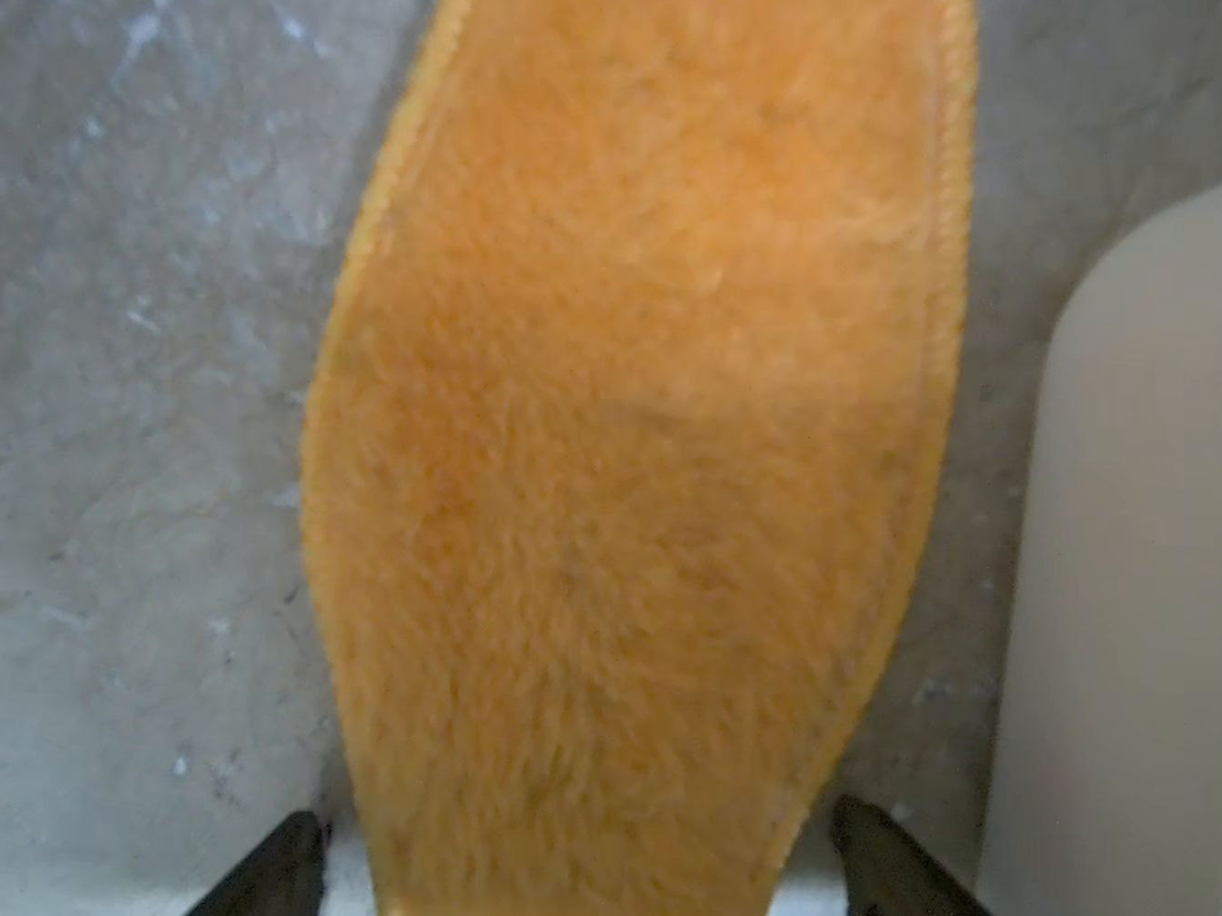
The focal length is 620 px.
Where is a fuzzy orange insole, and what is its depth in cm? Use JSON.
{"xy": [623, 437], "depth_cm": 7.6}
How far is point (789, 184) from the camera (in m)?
0.070
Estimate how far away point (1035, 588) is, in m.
0.081
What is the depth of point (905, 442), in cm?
7.8
